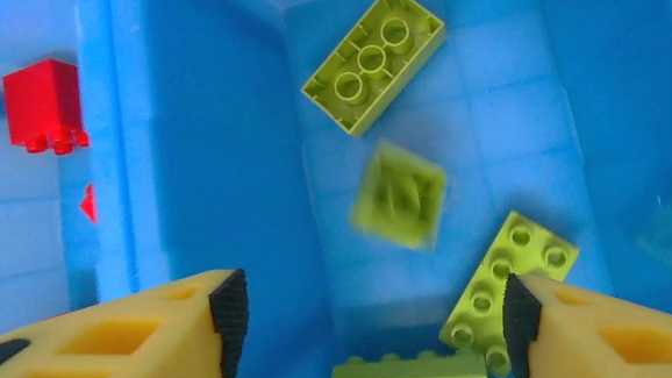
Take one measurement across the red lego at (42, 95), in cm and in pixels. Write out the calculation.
Physical span ≈ 4.6 cm
Opposite edges: (37, 61), (50, 149)
Span in the image = √((50 - 37)² + (149 - 61)²) = 89 px
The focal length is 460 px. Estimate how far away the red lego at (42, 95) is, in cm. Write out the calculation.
Depth = focal length × physical span / span in the image = 460 × 4.6 / 89 = 23.8 cm
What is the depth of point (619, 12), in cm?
12.4
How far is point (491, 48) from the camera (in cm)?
21.3
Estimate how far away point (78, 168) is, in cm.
25.9
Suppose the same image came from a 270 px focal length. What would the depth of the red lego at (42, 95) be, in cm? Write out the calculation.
Depth = focal length × physical span / span in the image = 270 × 4.6 / 89 = 14.0 cm
